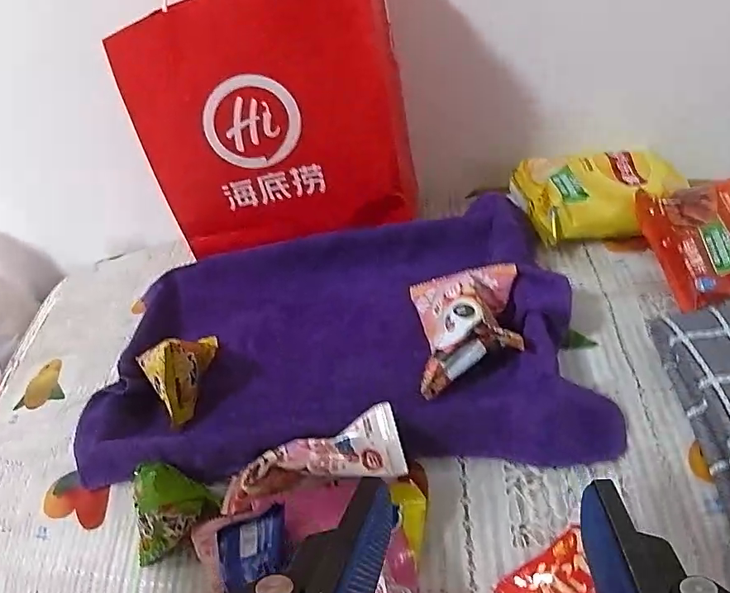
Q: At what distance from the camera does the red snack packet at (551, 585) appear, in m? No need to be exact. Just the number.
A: 0.21
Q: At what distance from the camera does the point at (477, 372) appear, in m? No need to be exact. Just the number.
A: 0.32
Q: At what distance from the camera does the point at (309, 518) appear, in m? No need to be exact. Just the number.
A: 0.25
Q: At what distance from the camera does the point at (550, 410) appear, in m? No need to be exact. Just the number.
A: 0.27
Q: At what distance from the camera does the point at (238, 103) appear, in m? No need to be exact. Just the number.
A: 0.39
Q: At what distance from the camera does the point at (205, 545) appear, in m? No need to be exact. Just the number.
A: 0.27
